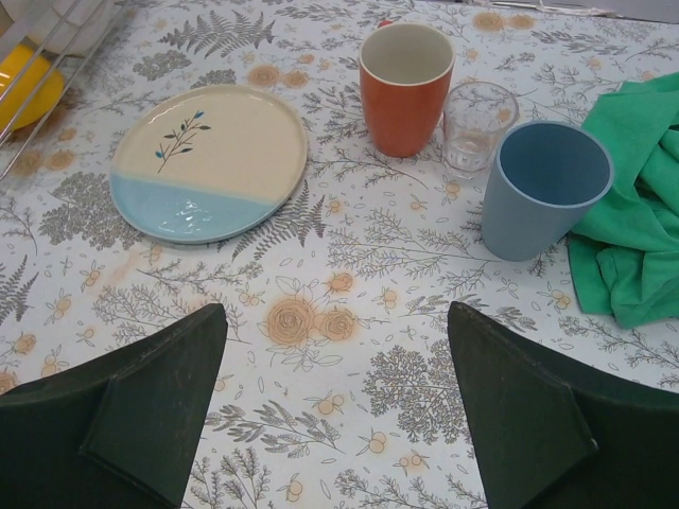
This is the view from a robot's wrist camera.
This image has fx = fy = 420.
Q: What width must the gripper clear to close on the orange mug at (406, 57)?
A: 3.0 inches
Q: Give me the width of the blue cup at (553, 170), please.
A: 3.0 inches
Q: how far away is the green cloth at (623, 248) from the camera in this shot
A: 12.6 inches
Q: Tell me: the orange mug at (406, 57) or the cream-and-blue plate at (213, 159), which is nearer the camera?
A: The orange mug
